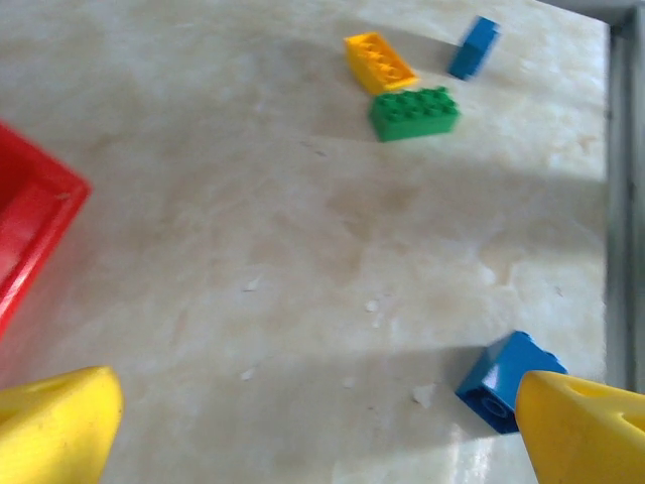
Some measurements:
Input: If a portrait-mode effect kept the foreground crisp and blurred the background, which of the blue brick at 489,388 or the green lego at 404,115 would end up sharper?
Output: the blue brick
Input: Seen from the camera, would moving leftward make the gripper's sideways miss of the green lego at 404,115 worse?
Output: yes
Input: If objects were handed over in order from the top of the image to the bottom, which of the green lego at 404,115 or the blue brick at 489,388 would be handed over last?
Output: the blue brick
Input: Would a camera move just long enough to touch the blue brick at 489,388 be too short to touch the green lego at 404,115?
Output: yes
